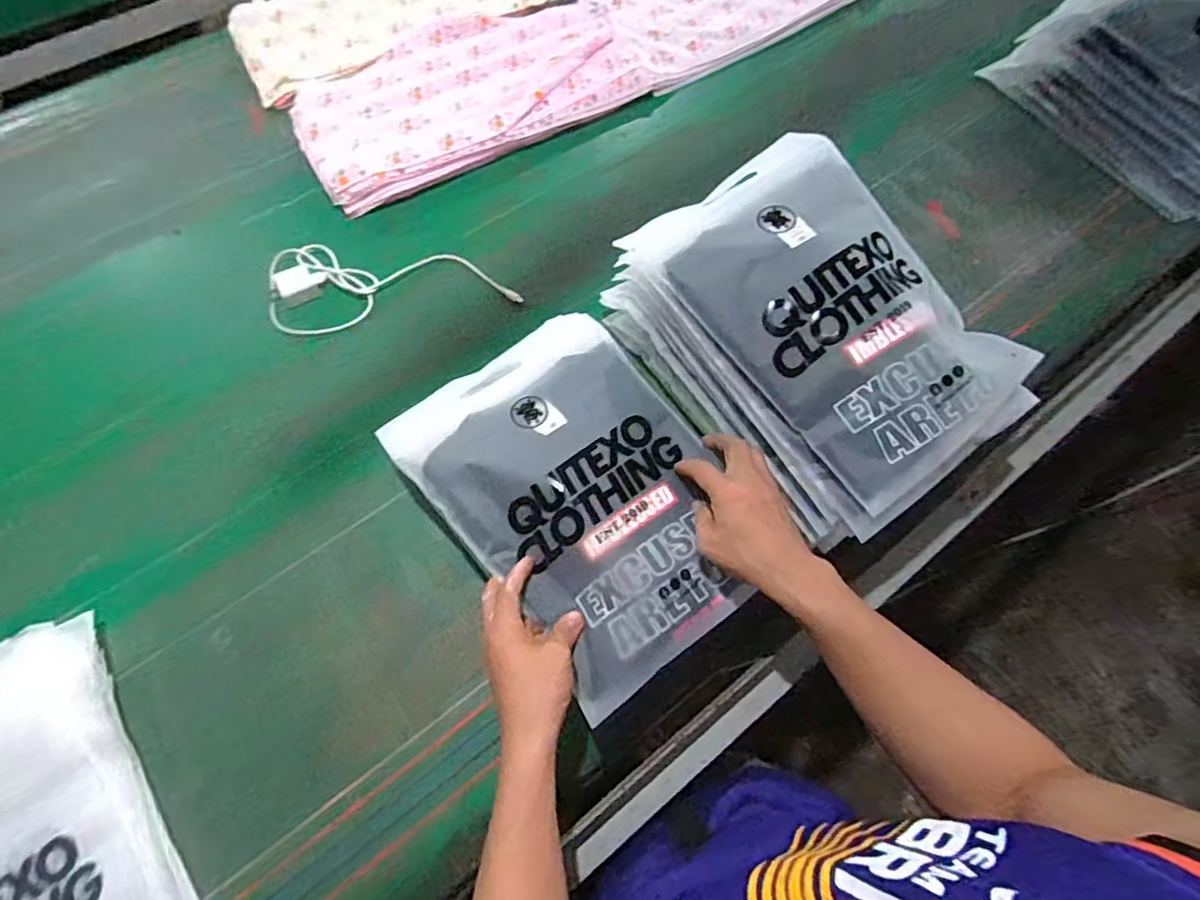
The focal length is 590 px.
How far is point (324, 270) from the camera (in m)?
0.698
